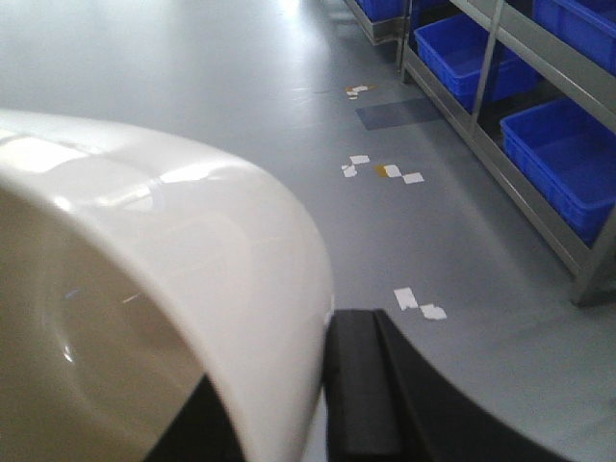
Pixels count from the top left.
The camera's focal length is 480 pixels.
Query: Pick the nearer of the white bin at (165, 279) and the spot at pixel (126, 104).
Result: The white bin at (165, 279).
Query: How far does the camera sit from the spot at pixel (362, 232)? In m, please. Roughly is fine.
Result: Roughly 1.5 metres.
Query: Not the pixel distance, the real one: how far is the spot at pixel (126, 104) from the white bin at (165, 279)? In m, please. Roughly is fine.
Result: Roughly 2.3 metres.
